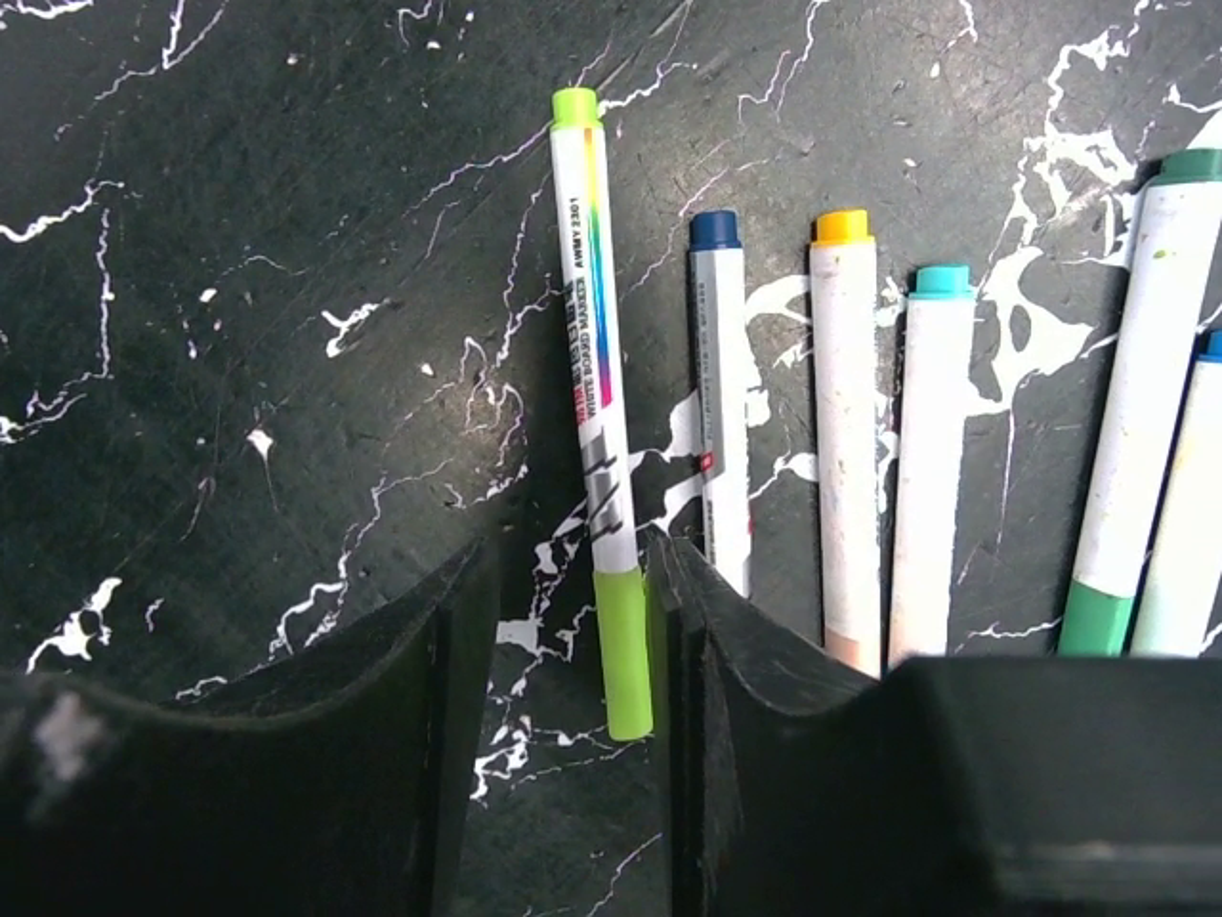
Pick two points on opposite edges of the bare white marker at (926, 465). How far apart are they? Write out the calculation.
True span ≈ 1.2 cm
Edge pixels: (899, 464), (960, 468)
Span in the image = √((960 − 899)² + (468 − 464)²) = 61 px
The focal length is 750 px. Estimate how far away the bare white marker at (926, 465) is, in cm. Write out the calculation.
Distance = focal length × true span ÷ span in the image = 750 × 1.2 ÷ 61 = 14.8 cm
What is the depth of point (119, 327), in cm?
16.6
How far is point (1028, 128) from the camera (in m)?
0.15
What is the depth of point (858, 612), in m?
0.17
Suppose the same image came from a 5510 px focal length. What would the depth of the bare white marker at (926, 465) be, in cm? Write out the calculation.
Distance = focal length × true span ÷ span in the image = 5510 × 1.2 ÷ 61 = 108.4 cm
